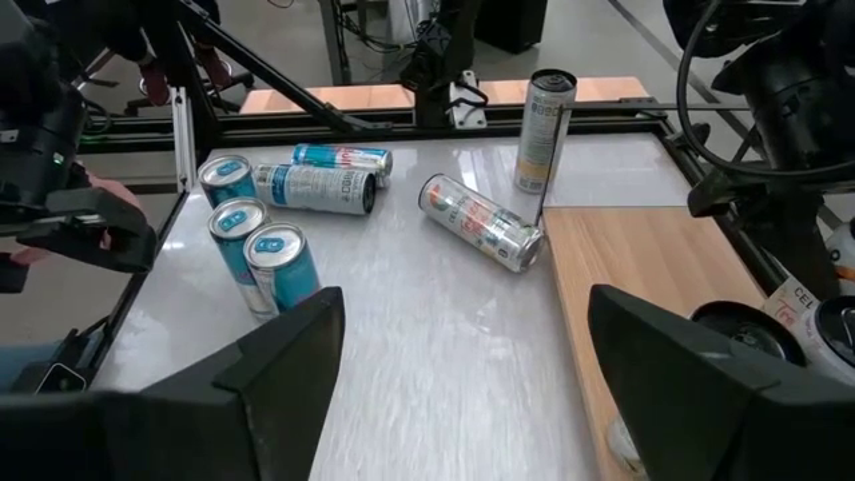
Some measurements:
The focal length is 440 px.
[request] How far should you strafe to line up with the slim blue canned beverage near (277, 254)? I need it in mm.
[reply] 135 to the left
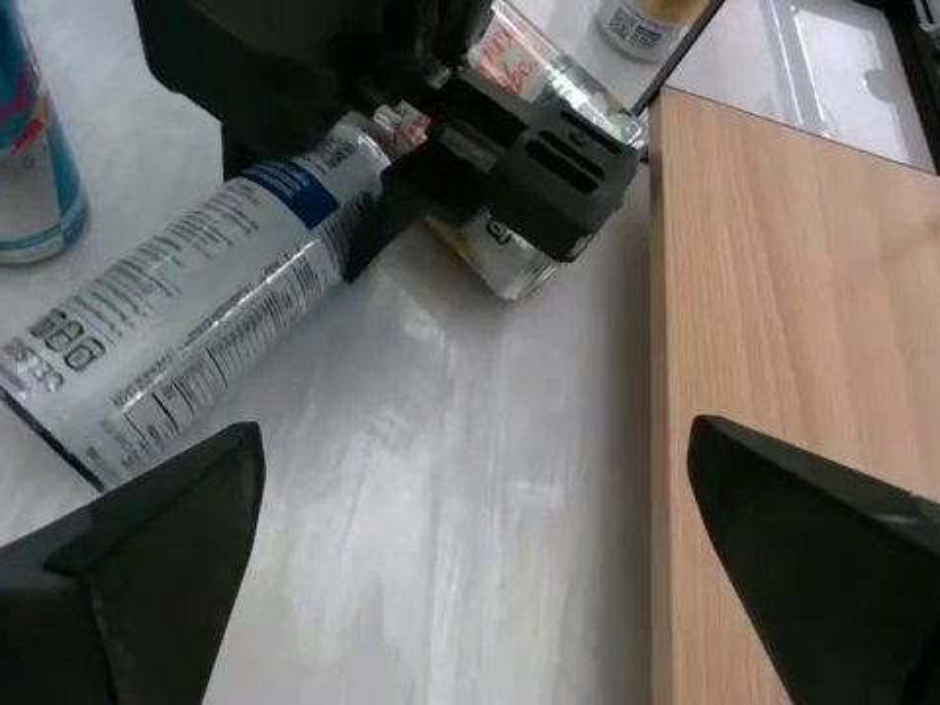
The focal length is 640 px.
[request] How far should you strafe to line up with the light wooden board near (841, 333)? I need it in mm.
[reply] 177 to the right
